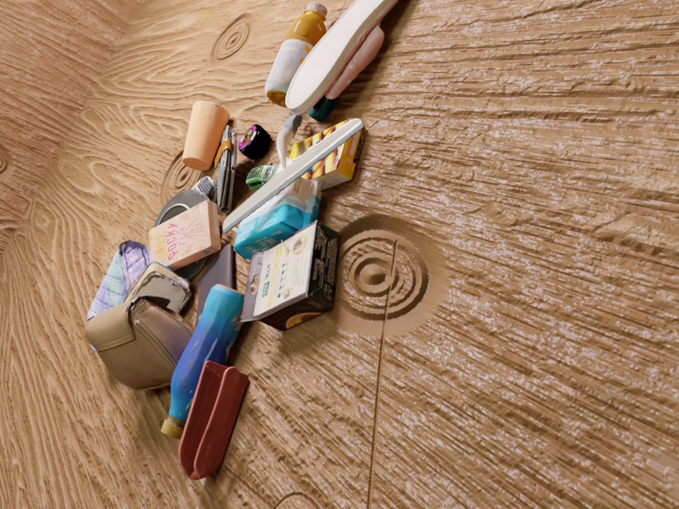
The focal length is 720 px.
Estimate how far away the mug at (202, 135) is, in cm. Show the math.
Edge pixels: (213, 102), (198, 170)
Actual size ≈ 13.9 cm
Size in pixels = √((213 − 198)² + (170 − 102)²) = 70 px
Depth = focal length × actual size ÷ size in pixels = 720 × 13.9 ÷ 70 = 143.0 cm
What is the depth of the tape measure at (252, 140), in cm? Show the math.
Edge pixels: (264, 129), (246, 157)
Actual size ≈ 5.8 cm
Size in pixels = √((264 − 246)² + (157 − 129)²) = 33 px
Depth = focal length × actual size ÷ size in pixels = 720 × 5.8 ÷ 33 = 126.5 cm
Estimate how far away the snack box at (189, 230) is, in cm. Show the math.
Edge pixels: (150, 254), (218, 222)
Actual size ≈ 13.0 cm
Size in pixels = √((218 − 150)² + (254 − 222)²) = 75 px
Depth = focal length × actual size ÷ size in pixels = 720 × 13.0 ÷ 75 = 124.8 cm
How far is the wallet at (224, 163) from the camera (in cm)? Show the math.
Edge pixels: (228, 124), (221, 212)
Actual size ≈ 15.5 cm
Size in pixels = √((228 − 221)² + (212 − 124)²) = 88 px
Depth = focal length × actual size ÷ size in pixels = 720 × 15.5 ÷ 88 = 126.8 cm
